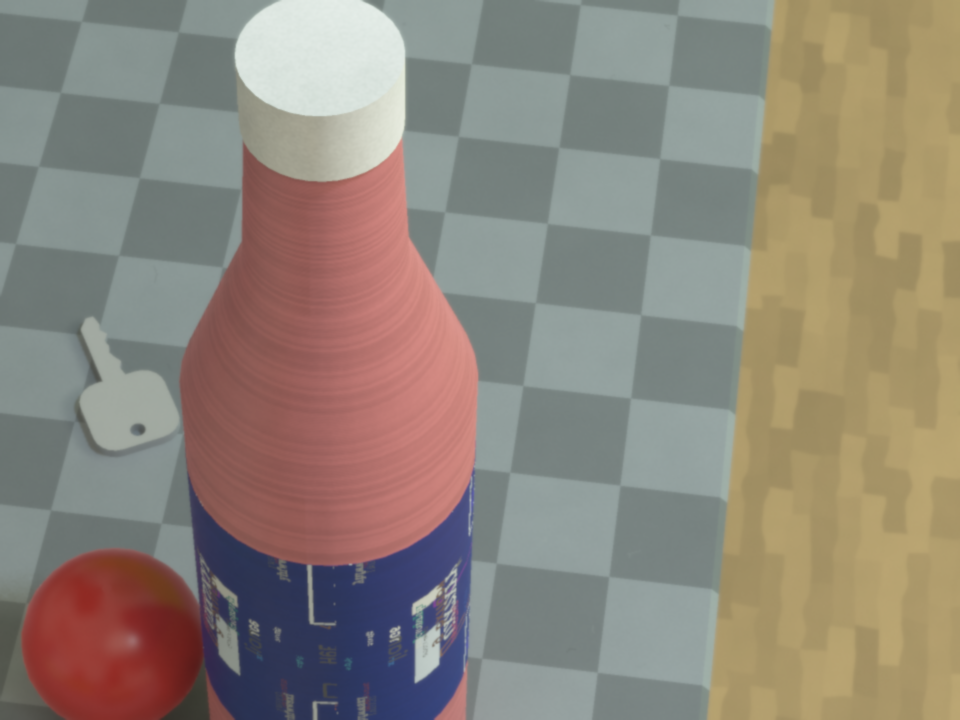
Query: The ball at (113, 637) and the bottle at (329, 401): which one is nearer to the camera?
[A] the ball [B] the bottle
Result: [B]
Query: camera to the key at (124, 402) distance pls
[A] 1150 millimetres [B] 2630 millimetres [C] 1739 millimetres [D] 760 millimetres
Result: [D]
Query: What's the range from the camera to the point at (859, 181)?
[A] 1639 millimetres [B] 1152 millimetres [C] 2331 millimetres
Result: [A]
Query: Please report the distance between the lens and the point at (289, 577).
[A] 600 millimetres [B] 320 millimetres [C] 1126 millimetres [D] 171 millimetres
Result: [A]
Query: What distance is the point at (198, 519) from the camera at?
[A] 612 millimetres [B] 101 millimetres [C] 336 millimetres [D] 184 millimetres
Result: [A]
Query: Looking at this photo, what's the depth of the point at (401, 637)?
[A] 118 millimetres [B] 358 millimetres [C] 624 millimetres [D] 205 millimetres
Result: [C]
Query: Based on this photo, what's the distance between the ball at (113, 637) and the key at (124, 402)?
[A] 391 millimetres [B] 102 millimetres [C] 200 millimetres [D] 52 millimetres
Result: [B]
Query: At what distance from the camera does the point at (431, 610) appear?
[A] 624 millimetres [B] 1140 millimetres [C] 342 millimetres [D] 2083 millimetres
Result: [A]
